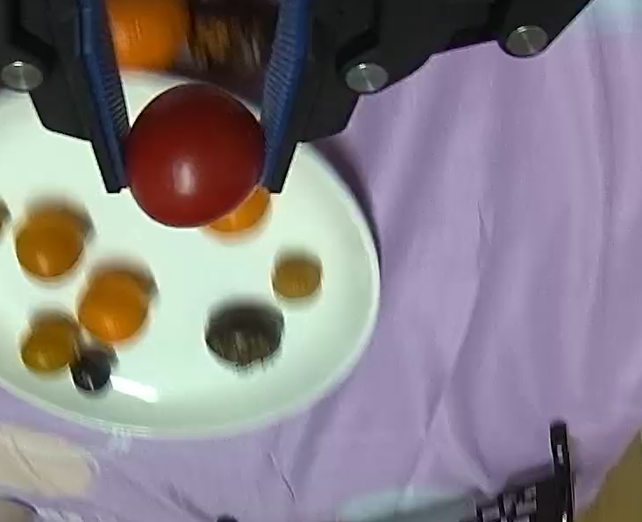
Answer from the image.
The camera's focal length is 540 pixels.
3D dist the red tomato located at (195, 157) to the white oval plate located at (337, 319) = 8.0in.
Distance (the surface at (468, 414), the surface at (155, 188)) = 14.6in.
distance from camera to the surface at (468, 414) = 16.3in.
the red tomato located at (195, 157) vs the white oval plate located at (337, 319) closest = The red tomato.
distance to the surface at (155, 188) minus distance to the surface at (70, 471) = -14.0in.
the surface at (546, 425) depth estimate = 17.7in.
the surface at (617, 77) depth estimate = 8.9in.
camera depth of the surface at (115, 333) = 10.5in.
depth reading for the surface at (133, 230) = 10.5in.
